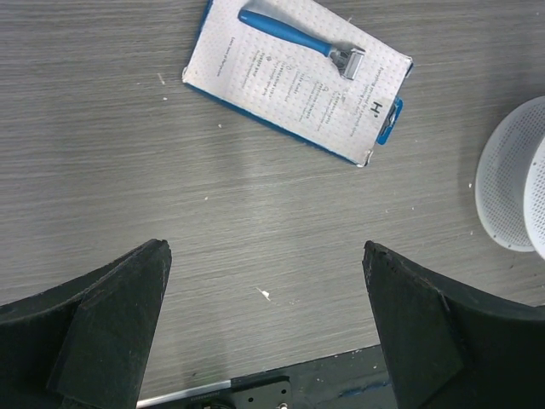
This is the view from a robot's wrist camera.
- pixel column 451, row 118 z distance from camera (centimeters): 37.8
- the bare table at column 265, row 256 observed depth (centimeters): 36.5
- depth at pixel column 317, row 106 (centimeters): 30.8
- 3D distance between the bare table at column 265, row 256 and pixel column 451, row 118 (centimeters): 26.3
